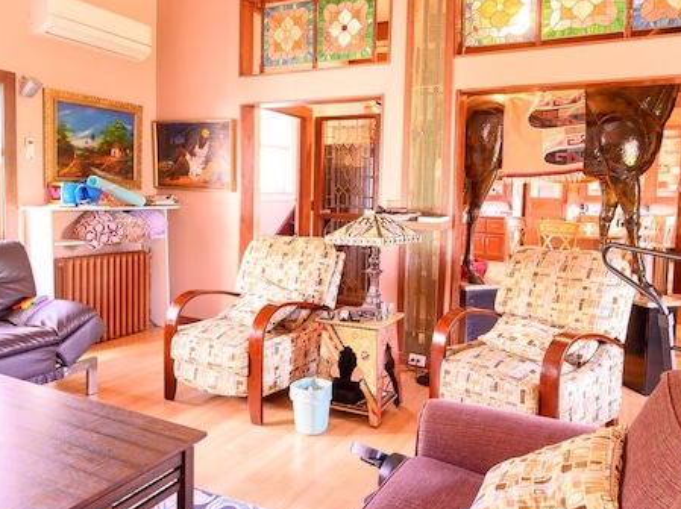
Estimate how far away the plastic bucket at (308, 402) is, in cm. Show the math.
Edges: (310, 376), (310, 436)
Physical size ≈ 32.1 cm
Size in pixels = 436 - 376 = 60 px
Focal length ≈ 520 px
Depth = focal length × physical size / size in pixels = 520 × 32.1 / 60 = 278.2 cm
